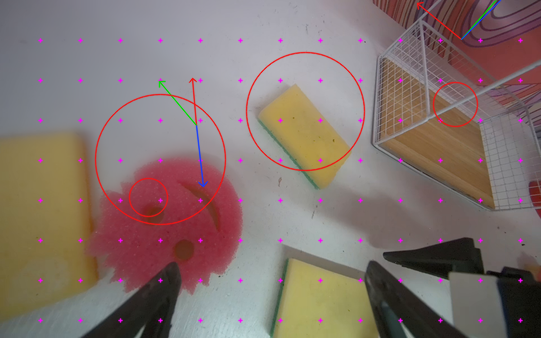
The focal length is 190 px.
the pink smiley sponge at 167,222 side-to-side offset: 7.9 cm to the left.
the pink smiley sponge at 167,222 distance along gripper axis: 4.7 cm.
